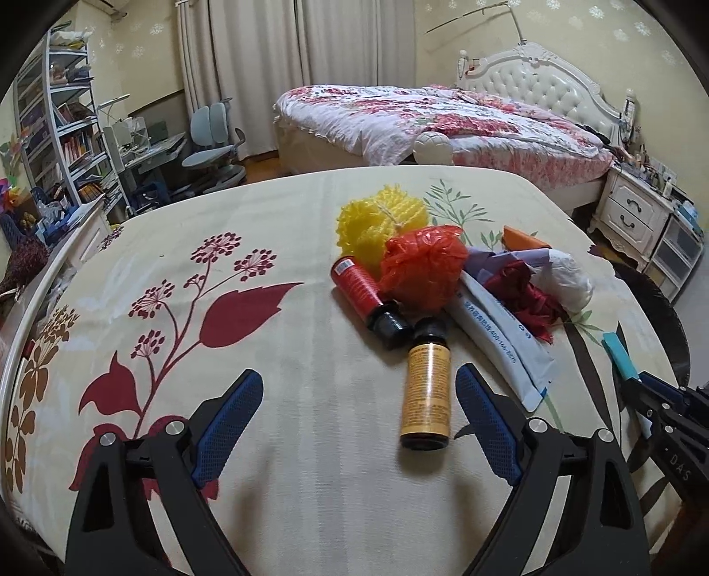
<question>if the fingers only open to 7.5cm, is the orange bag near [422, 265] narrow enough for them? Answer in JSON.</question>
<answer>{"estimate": true}</answer>
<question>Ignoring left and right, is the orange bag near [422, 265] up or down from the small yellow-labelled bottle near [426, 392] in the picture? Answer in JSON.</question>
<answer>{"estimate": "up"}</answer>
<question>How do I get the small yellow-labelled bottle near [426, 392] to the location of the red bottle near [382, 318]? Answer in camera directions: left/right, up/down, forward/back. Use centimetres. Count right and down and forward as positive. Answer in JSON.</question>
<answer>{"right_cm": -1.7, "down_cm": -3.1, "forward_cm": 3.8}</answer>
